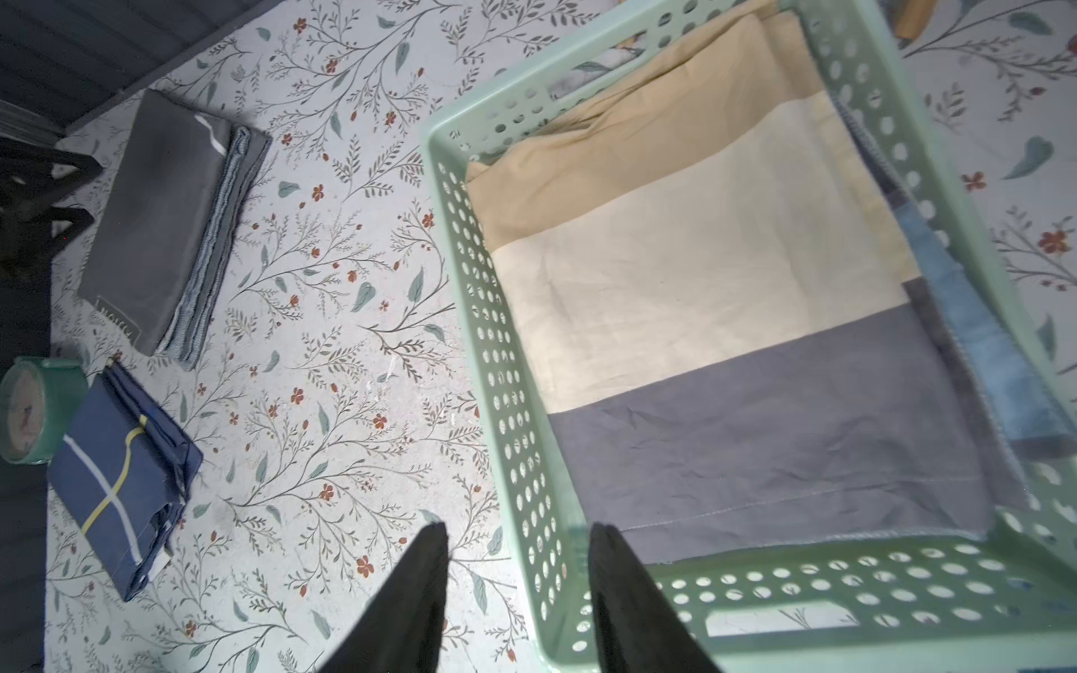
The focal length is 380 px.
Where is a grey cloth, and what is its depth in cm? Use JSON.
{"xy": [155, 218], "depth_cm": 45.9}
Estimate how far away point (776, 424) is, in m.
0.20
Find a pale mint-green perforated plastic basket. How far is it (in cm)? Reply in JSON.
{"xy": [910, 604], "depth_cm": 18.4}
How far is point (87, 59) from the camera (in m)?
0.50
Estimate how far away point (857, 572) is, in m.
0.21
